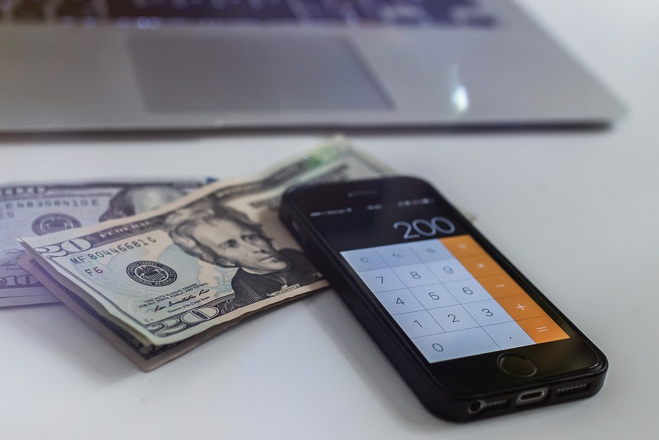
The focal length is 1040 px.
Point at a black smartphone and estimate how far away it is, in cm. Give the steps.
Pixel: (442, 299)
Opposite edges: (297, 188), (580, 398)
Size in the image = √((580 - 297)² + (398 - 188)²) = 352 px
Real size ≈ 12.7 cm
Distance = focal length · real size / size in the image = 1040 · 12.7 / 352 = 37.5 cm
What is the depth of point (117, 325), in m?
0.360
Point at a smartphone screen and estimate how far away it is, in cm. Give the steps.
Pixel: (434, 277)
Opposite edges: (312, 211), (554, 341)
Size in the image = √((554 - 312)² + (341 - 211)²) = 275 px
Real size ≈ 10.2 cm
Distance = focal length · real size / size in the image = 1040 · 10.2 / 275 = 38.6 cm
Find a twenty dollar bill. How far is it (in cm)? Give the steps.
Pixel: (197, 254)
Opposite edges: (62, 298), (388, 173)
Size in the image = √((388 - 62)² + (298 - 173)²) = 349 px
Real size ≈ 13.2 cm
Distance = focal length · real size / size in the image = 1040 · 13.2 / 349 = 39.3 cm
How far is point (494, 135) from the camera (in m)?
0.508
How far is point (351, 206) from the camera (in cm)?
41.7
